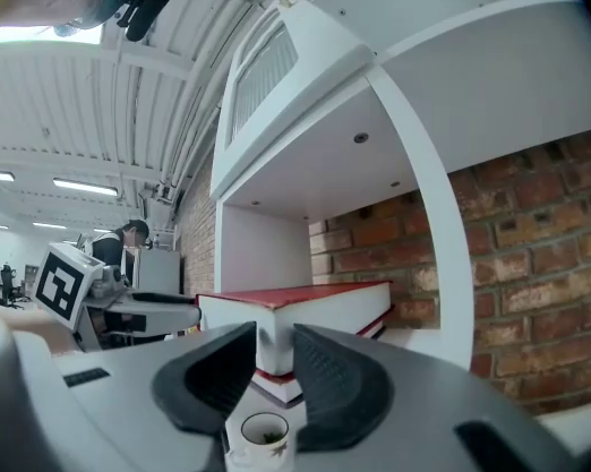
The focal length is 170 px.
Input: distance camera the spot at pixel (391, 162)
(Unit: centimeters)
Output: 19.0 centimeters
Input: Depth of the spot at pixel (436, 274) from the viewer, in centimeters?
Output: 28.3 centimeters
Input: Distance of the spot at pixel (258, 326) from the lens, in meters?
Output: 0.108 meters
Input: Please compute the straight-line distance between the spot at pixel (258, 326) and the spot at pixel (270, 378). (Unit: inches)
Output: 1.6 inches
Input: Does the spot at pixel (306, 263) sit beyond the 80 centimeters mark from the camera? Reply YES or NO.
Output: NO
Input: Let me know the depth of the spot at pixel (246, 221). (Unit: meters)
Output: 0.295 meters
